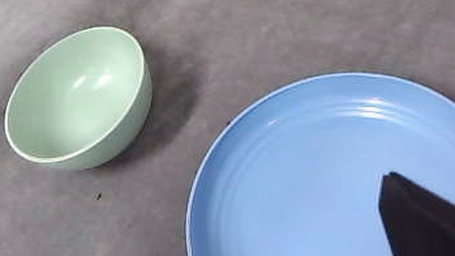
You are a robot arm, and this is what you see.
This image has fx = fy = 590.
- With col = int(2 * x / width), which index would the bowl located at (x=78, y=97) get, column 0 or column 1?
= column 0
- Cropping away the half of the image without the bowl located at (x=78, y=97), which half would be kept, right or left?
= left
